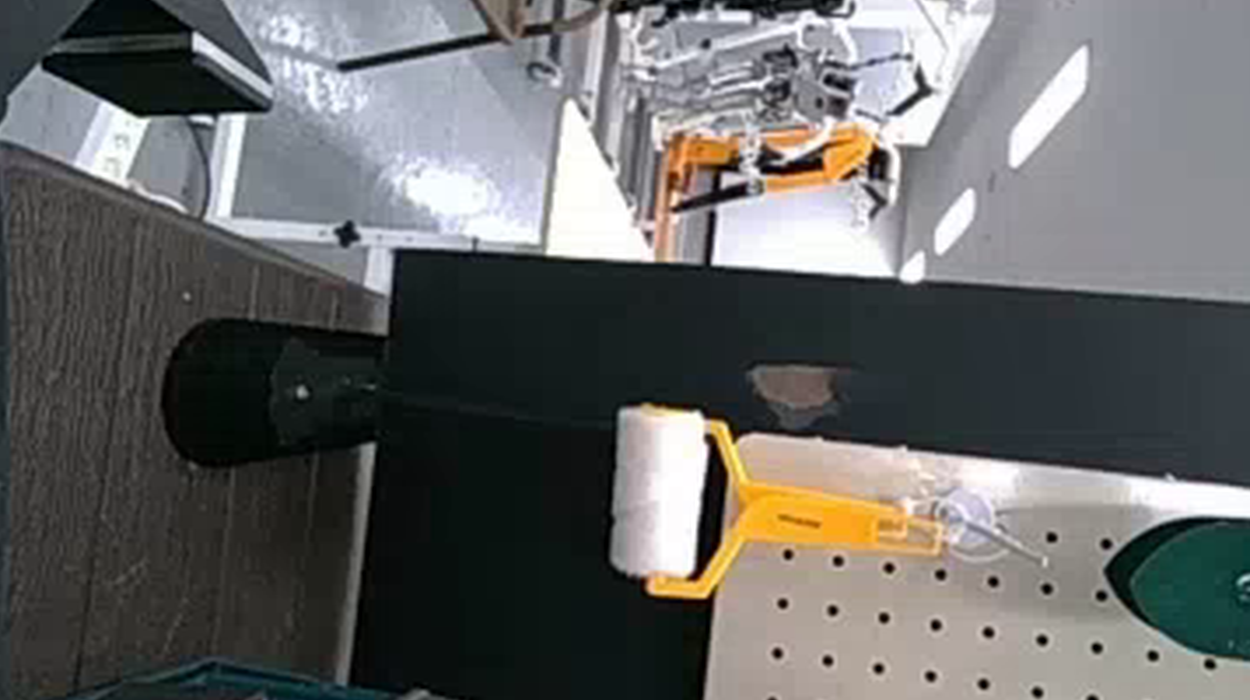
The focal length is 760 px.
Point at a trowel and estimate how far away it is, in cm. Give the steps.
Location: (1227, 596)
Endpoints: (1222, 655), (1239, 519)
Apparent size = sqrt((1239 - 1222)^2 + (655 - 519)^2) = 137 px
True size: about 6.0 cm
Depth = focal length * true size / apparent size = 760 * 6.0 / 137 = 33.3 cm
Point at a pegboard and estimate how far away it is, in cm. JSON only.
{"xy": [880, 656], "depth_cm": 43.8}
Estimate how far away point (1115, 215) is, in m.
2.916
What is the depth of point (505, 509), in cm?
53.2
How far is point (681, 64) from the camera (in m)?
4.357
